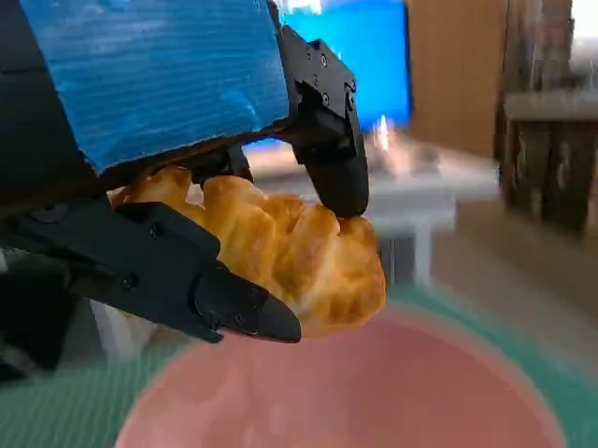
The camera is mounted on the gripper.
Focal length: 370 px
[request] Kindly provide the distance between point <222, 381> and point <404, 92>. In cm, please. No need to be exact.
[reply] approximately 97 cm
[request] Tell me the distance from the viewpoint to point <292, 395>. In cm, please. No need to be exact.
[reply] approximately 26 cm
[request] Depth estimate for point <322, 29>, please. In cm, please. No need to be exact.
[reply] approximately 91 cm
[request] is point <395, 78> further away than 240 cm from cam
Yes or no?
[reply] no
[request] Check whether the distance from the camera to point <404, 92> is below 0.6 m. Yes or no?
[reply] no
